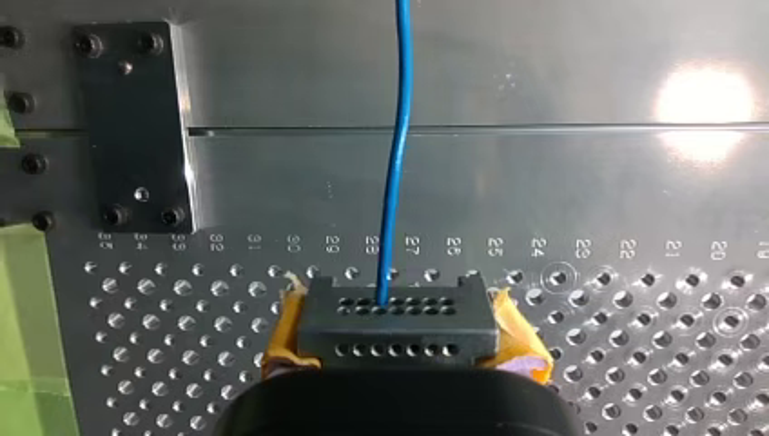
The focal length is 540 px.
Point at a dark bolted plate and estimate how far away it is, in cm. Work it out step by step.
Position in the image: (136, 128)
Edges: (87, 134), (183, 124)
Apparent span = √((183 - 87)² + (134 - 124)²) = 97 px
Real span ≈ 4.9 cm
Distance = focal length × real span / apparent span = 540 × 4.9 / 97 = 27.3 cm
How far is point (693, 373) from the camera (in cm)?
26.7
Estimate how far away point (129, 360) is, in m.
0.301
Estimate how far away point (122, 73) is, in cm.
25.6
